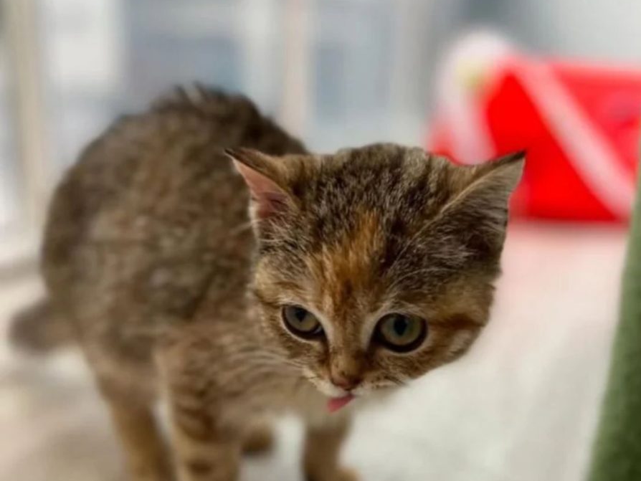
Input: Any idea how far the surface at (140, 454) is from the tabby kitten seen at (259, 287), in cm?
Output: 12.2 centimeters
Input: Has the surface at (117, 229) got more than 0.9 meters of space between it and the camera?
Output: no
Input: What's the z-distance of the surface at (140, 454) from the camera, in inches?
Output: 20.0 inches
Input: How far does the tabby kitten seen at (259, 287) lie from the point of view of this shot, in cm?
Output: 41.9 centimeters
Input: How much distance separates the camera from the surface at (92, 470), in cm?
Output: 51.7 centimeters
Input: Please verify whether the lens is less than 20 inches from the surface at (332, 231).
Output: yes
